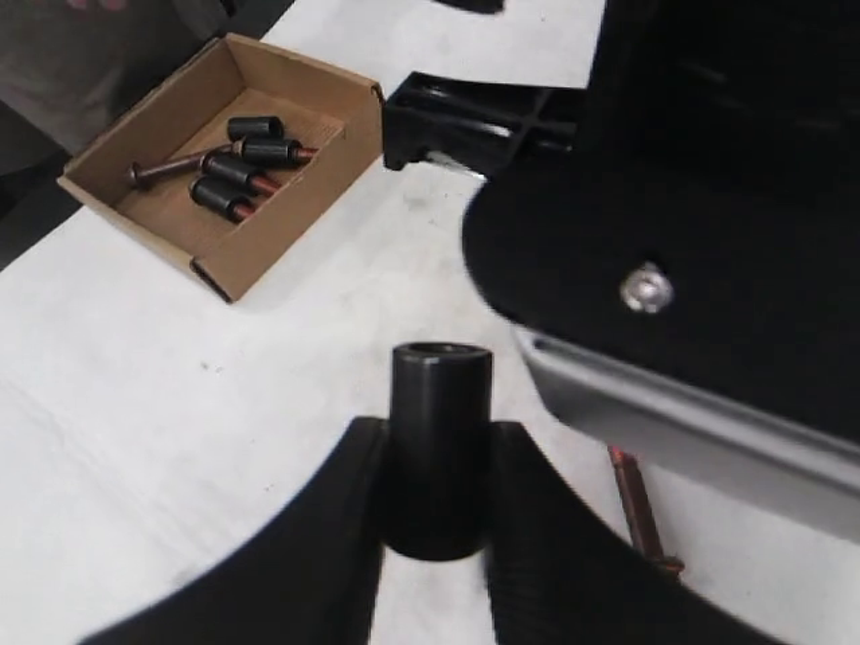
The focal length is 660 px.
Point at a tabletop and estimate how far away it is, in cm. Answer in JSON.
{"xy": [163, 405], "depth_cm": 33.9}
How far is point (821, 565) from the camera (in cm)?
22.3
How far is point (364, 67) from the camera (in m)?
0.469
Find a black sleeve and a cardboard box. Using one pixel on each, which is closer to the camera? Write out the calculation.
Black sleeve: at (442, 405), depth ≈ 10.8 cm
Cardboard box: at (312, 186), depth ≈ 37.3 cm
Depths: 10.8 < 37.3
Closer: black sleeve
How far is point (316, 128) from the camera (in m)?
0.440
